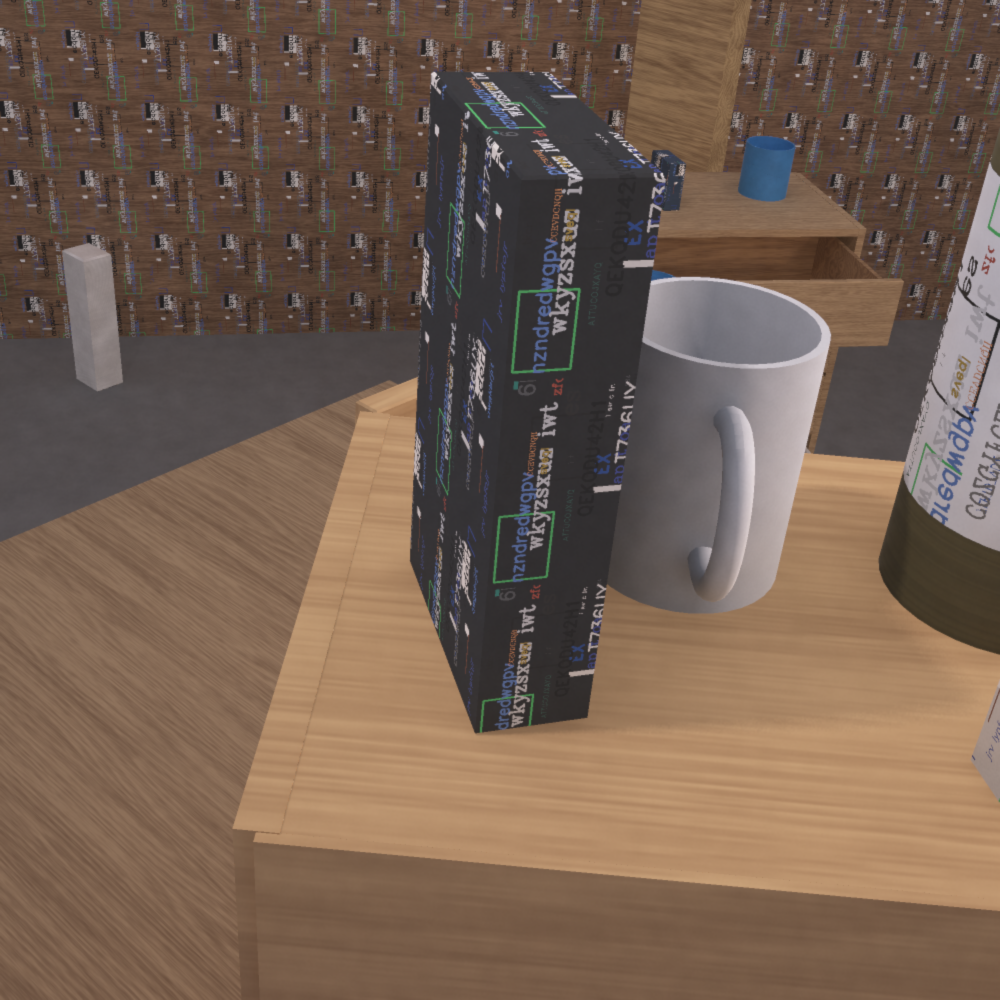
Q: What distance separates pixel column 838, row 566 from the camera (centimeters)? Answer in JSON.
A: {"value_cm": 48.9}
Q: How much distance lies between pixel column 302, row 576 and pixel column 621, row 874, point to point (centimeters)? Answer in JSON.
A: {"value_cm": 88.7}
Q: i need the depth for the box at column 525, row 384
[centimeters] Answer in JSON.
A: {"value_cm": 33.3}
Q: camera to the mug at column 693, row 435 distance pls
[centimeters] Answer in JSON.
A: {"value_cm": 42.0}
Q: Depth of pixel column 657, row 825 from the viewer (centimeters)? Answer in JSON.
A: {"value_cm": 37.0}
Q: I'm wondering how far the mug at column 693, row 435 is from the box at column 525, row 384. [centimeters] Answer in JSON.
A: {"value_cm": 10.4}
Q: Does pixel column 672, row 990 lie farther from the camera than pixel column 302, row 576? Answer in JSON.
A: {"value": false}
